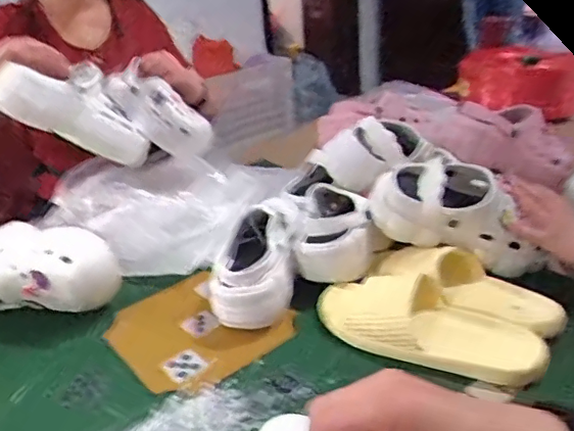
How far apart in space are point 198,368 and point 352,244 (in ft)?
0.842

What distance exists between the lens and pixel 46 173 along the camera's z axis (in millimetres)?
1368

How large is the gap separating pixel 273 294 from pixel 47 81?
1.454 ft

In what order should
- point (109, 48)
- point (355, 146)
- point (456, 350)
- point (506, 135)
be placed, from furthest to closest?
point (109, 48), point (506, 135), point (355, 146), point (456, 350)

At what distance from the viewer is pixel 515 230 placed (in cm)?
77.0

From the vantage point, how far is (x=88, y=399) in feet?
2.190

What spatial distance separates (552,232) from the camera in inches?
30.34

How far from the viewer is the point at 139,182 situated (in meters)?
1.144

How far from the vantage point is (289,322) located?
73.6cm

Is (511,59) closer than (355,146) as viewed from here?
No

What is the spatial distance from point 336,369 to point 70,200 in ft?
2.043

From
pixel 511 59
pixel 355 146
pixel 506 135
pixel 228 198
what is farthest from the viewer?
pixel 511 59

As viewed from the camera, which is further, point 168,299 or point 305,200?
point 305,200

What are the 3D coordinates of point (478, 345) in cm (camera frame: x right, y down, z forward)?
(21.2, 14.4, 63.9)

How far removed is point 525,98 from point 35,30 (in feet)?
3.577

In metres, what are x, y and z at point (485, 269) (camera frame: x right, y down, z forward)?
(0.264, 0.071, 0.768)

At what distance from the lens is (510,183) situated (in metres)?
0.814

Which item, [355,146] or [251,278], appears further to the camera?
[355,146]

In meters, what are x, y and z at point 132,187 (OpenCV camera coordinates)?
(-0.295, -0.054, 1.100)

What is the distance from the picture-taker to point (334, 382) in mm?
639

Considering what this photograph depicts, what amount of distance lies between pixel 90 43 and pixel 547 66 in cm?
101.4

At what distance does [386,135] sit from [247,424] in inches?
17.54

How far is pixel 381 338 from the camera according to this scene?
675 mm
